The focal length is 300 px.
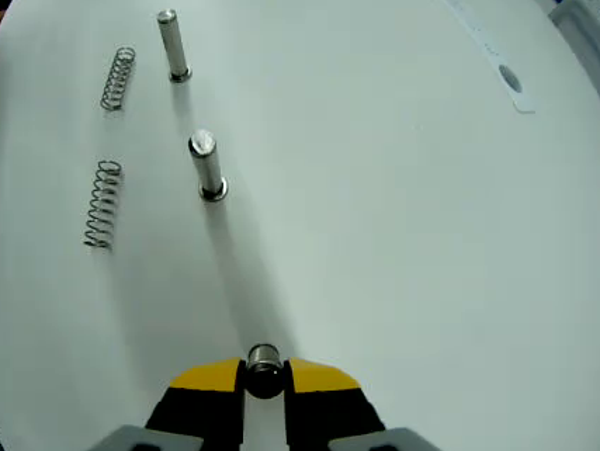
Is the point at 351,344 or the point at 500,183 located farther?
the point at 500,183

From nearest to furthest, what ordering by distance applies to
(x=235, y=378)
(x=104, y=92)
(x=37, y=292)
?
(x=235, y=378)
(x=37, y=292)
(x=104, y=92)

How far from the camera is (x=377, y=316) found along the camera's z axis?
0.552 ft

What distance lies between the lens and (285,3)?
0.213m

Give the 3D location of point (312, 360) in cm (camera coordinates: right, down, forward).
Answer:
(0.9, 7.6, 15.6)

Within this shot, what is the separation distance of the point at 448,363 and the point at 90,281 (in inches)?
9.31

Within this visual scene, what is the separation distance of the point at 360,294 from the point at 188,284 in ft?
0.321

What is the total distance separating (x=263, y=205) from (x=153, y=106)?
4.02 inches

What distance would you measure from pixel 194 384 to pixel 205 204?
108mm

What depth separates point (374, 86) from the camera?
0.206 metres

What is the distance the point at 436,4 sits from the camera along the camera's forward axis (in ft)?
0.871

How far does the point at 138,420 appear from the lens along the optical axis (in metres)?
0.127

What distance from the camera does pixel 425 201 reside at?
191mm

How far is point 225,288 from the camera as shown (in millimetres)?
155

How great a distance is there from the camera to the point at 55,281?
0.134 metres

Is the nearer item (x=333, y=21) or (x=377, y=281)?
(x=377, y=281)

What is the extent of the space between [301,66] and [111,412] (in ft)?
0.875

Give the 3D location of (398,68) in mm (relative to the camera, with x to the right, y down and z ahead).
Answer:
(87, -131, 216)

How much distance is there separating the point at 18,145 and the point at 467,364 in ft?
1.224

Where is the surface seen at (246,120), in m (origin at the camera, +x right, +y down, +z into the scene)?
(-0.033, -0.067, 0.179)

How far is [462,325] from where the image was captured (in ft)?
0.587

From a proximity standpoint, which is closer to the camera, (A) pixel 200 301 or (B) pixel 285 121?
(A) pixel 200 301

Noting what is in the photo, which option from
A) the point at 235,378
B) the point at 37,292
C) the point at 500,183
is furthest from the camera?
the point at 500,183
